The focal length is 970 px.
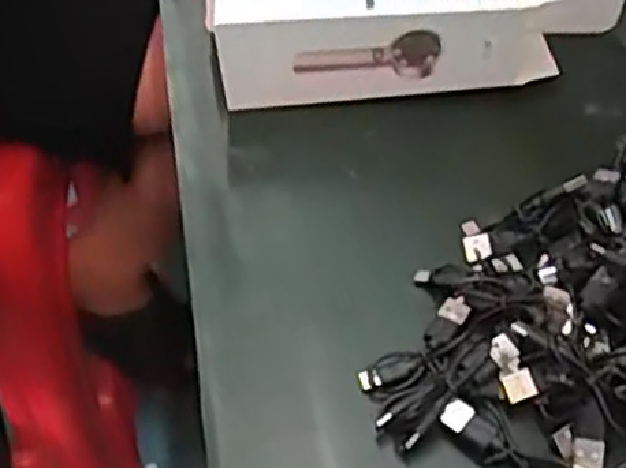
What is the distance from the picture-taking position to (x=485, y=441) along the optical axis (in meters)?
0.391

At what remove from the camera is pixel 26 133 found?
3.046 feet

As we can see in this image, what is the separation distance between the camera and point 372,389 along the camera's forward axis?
41.8 centimetres

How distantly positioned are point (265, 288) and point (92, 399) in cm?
70.6

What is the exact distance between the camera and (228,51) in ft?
1.679

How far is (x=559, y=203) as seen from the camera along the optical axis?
0.477 meters

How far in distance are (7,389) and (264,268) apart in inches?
21.69

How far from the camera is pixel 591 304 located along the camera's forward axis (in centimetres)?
41.3

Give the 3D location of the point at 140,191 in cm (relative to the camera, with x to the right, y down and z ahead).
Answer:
(-17.6, -4.3, 100.5)

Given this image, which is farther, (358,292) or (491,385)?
(358,292)

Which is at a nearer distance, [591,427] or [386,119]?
[591,427]

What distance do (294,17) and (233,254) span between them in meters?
0.129

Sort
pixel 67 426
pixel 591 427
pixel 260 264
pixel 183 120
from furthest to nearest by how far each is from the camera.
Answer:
pixel 67 426
pixel 183 120
pixel 260 264
pixel 591 427

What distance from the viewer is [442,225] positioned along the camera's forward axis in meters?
0.483

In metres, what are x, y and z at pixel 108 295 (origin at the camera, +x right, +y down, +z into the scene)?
(-0.231, 0.070, 1.110)

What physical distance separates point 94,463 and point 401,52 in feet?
2.403

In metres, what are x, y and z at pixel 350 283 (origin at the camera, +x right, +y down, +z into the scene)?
(0.018, 0.024, 0.462)

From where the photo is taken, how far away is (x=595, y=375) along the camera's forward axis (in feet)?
1.261

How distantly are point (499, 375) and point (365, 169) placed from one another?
14.9 centimetres

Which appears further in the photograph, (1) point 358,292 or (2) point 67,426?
(2) point 67,426

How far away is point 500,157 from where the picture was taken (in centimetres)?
51.4

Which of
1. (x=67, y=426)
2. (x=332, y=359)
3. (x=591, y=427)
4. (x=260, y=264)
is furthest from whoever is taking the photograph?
(x=67, y=426)

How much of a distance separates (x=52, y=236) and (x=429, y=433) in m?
0.670
